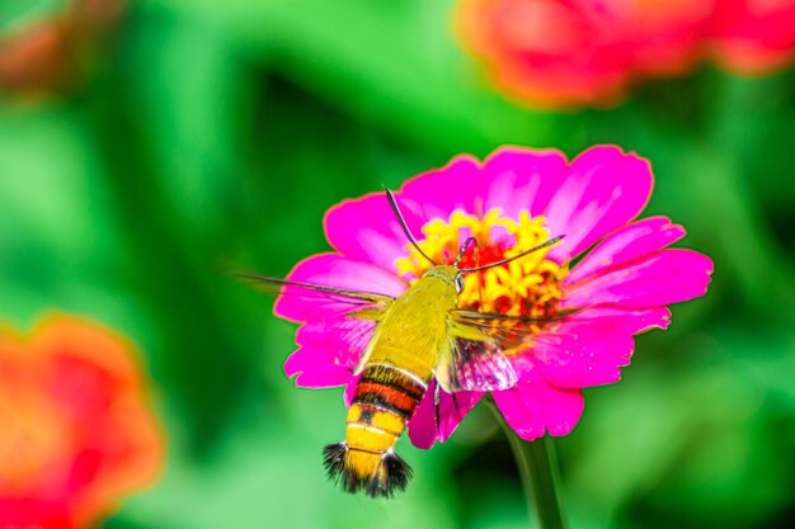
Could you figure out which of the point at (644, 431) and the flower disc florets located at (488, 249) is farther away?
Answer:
The point at (644, 431) lies farther out.
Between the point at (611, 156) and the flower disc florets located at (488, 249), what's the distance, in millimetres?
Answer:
About 22 mm apart.
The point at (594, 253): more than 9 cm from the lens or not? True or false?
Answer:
True
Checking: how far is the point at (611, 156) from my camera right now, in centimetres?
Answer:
Somewhere near 21.4 cm.
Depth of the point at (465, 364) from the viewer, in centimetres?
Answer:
18.2 cm, roughly.
